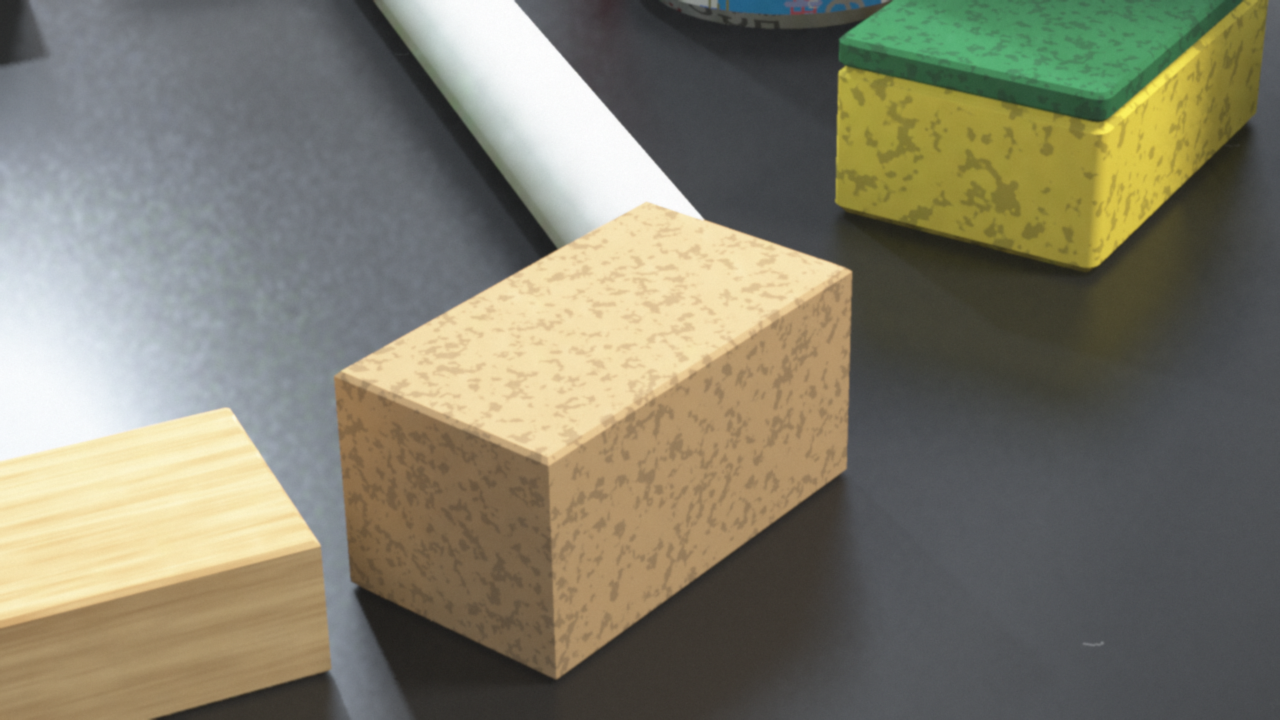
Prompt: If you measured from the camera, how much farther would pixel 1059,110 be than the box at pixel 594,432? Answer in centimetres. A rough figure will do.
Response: 11

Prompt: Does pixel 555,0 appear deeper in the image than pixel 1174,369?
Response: yes

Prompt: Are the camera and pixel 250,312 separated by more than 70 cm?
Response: no

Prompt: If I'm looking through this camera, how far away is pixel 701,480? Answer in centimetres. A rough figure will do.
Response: 41

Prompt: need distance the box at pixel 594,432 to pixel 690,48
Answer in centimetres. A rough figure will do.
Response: 24

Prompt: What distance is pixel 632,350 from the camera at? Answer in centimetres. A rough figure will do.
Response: 41

